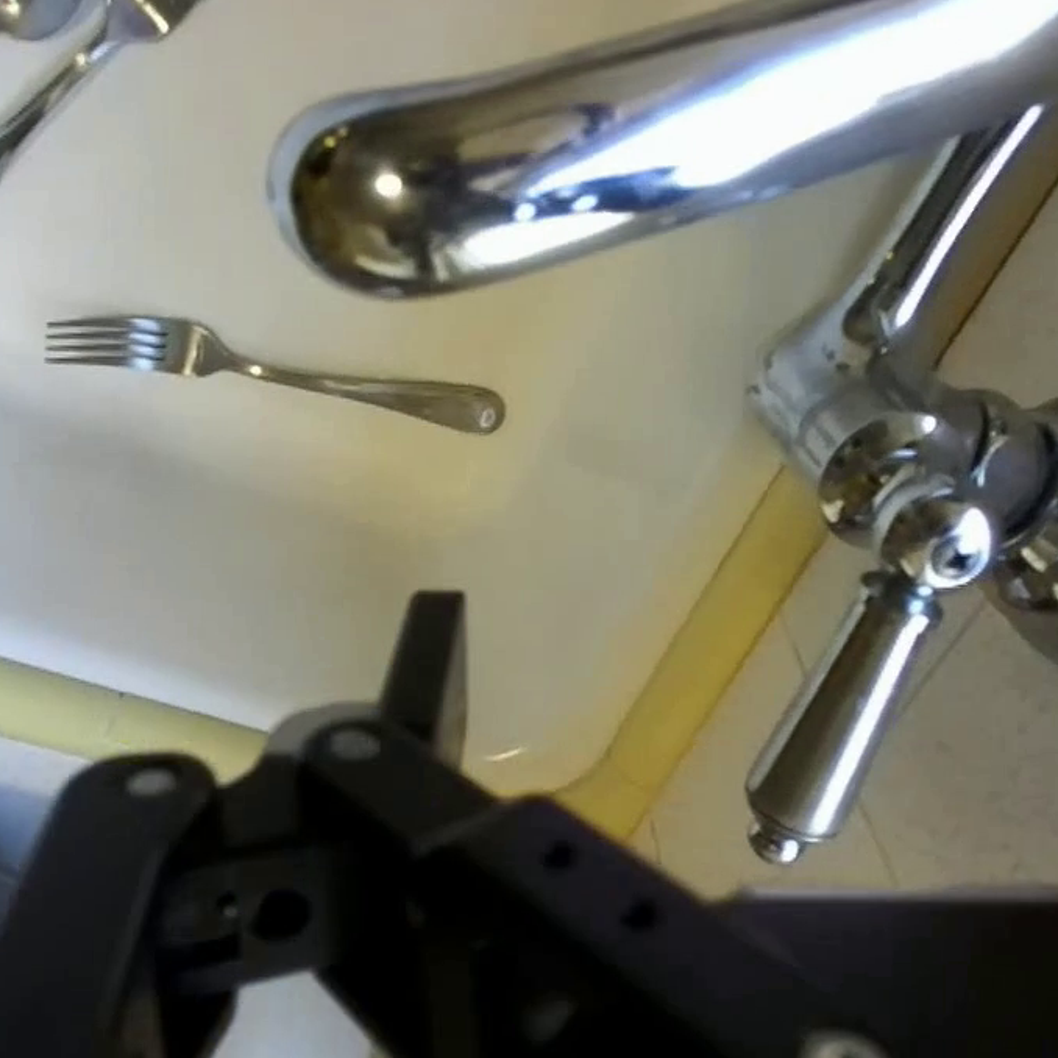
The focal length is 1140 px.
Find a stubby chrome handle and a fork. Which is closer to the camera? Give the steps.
Stubby chrome handle: at (840, 713), depth ≈ 20.2 cm
Fork: at (295, 378), depth ≈ 55.7 cm
Compare the depths: 20.2 < 55.7
Closer to the camera: stubby chrome handle
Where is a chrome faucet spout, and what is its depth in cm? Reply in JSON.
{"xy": [701, 111], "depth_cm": 15.5}
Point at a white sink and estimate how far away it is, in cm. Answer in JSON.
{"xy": [167, 532], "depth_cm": 51.9}
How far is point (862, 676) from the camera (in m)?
0.200
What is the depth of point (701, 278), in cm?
54.0
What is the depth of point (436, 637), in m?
0.139
